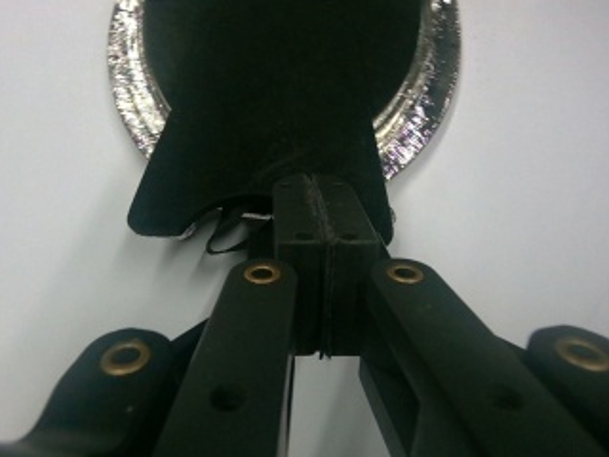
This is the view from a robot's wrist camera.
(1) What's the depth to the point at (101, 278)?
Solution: 0.114 m
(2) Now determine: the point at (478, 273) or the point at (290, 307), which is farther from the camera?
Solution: the point at (478, 273)
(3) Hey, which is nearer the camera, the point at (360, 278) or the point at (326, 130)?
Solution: the point at (360, 278)
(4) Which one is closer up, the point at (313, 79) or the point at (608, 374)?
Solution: the point at (608, 374)
